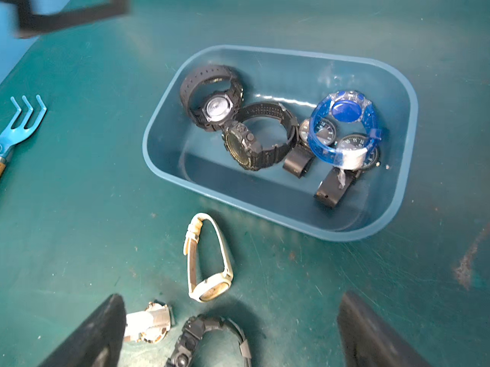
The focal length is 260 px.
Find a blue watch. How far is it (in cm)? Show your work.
Pixel: (351, 107)
Endpoints: (326, 162), (363, 94)
Size in the image = sqrt((363 - 326)^2 + (162 - 94)^2) = 77 px
Real size: about 7.8 cm
Distance from the camera = focal length * real size / size in the image = 260 * 7.8 / 77 = 26.3 cm
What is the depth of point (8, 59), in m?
0.55
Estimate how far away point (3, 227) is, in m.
0.37
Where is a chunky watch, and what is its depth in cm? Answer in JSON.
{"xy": [297, 161], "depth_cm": 26.7}
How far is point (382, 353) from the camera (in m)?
0.07
